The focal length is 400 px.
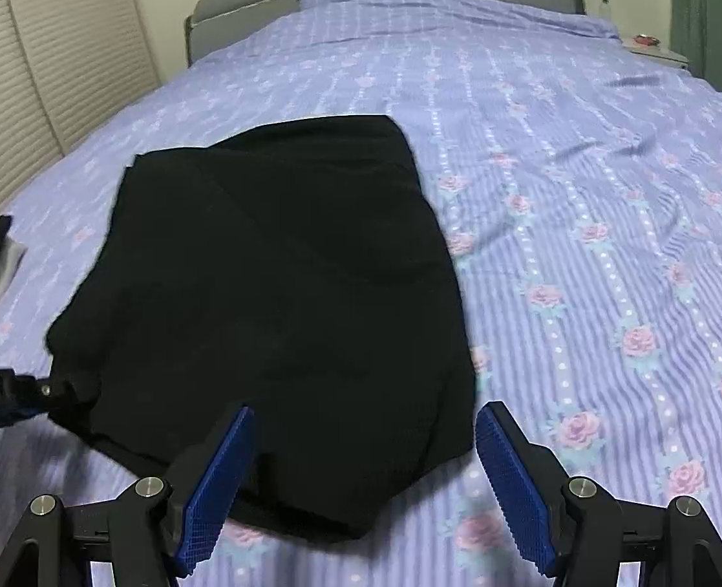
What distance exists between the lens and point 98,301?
207mm

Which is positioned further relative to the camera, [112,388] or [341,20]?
[341,20]

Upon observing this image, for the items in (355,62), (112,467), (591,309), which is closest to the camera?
(112,467)

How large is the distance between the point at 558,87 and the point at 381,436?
0.50 meters

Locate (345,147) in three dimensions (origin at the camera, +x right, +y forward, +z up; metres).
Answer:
(-0.012, 0.293, 0.112)

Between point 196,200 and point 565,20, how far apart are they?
4.635 feet

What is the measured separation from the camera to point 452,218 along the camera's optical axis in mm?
279

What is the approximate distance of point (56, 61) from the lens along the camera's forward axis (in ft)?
3.92

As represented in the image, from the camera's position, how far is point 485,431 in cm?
10.2

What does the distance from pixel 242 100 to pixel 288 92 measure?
9.2 cm

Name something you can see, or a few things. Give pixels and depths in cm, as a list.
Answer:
- purple floral bedspread (618,242): 22.9 cm
- black pants (269,293): 19.8 cm

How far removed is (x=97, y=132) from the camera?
35.14 inches

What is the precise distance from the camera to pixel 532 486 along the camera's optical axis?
7.3 centimetres

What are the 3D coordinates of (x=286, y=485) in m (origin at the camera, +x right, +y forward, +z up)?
(-0.029, 0.139, -0.073)

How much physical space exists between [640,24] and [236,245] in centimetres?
230.5

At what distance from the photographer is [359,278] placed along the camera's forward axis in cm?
20.9

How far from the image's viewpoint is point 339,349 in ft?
0.58

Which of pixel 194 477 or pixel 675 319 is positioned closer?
pixel 194 477
